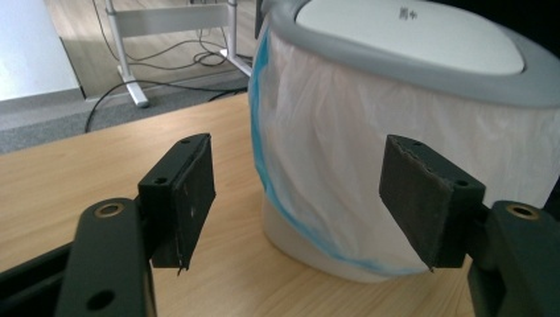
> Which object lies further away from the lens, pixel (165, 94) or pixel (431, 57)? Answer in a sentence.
For pixel (165, 94) versus pixel (431, 57), the deeper object is pixel (165, 94).
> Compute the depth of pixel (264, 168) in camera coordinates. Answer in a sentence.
The estimated depth of pixel (264, 168) from the camera is 23.5 centimeters.
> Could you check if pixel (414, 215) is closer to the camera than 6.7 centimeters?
No.
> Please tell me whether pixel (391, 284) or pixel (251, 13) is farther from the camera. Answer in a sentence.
Of pixel (391, 284) and pixel (251, 13), the one sitting further away is pixel (251, 13).
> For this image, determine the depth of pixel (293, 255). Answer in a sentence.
The camera's distance to pixel (293, 255) comes out to 33.0 centimeters.
